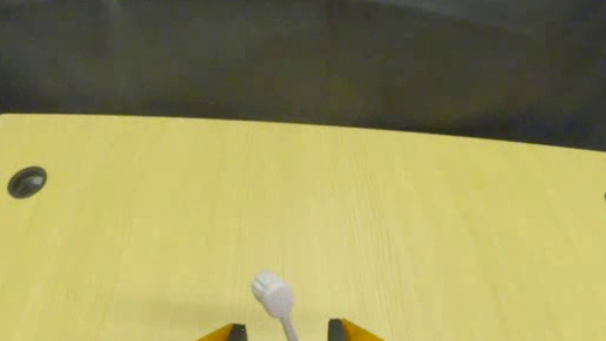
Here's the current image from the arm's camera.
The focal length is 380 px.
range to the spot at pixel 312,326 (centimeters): 29
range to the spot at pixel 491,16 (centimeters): 45
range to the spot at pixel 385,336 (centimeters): 29
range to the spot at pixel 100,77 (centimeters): 47
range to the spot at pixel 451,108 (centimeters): 55
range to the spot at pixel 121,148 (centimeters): 42
